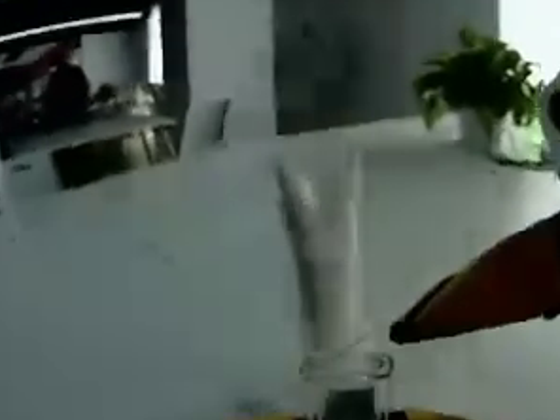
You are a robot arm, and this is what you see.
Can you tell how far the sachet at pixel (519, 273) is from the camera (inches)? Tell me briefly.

Maybe 4.1 inches.

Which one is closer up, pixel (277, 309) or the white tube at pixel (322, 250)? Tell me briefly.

It looks like the white tube at pixel (322, 250) is nearer.

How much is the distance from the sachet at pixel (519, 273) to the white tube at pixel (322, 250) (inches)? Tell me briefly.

It comes to 6.3 inches.

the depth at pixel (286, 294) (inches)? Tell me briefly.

Roughly 17.2 inches.

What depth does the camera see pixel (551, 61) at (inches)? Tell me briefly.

Estimated at 76.7 inches.

